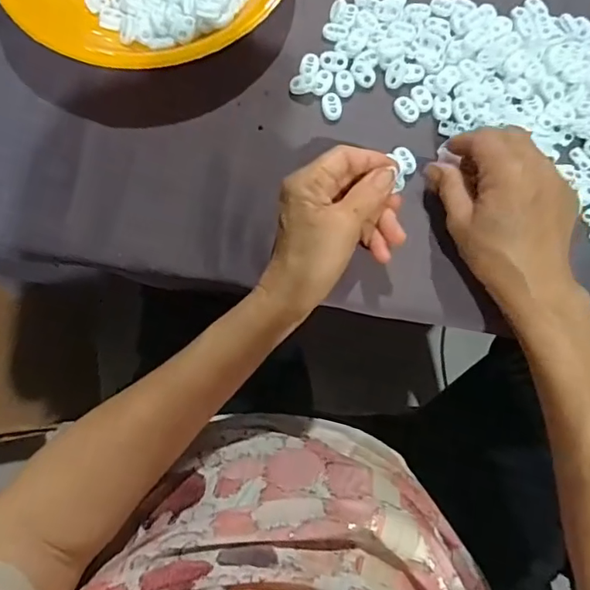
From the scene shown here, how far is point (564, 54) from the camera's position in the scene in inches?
15.80

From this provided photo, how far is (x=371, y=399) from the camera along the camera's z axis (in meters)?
0.625

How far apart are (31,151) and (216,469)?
0.900 feet

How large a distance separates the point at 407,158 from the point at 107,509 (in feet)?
1.017

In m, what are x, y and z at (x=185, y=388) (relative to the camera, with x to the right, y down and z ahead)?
(-0.067, 0.056, 0.312)

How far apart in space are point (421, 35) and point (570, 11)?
131 millimetres

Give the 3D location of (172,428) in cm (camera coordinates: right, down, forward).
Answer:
(-7.7, 8.1, 31.9)

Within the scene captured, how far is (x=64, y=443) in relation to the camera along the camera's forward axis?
299mm

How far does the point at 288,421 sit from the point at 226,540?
12.9cm

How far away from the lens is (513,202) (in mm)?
313

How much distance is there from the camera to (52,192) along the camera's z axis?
0.373m

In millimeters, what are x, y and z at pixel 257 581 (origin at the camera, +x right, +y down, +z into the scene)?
(-20, 139, 262)

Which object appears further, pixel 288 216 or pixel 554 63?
pixel 554 63

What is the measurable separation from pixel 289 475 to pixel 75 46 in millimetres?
355

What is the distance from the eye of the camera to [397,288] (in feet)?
1.226

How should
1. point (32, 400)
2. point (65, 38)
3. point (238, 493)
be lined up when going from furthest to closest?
point (32, 400), point (65, 38), point (238, 493)

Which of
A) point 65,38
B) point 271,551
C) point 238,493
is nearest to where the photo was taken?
point 271,551

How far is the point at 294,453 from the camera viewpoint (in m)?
0.373

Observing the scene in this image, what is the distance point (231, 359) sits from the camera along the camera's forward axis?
315 millimetres

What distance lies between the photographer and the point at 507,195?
313 mm

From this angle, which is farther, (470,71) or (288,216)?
(470,71)

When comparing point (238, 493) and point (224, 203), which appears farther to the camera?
point (224, 203)

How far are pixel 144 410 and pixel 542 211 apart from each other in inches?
10.43
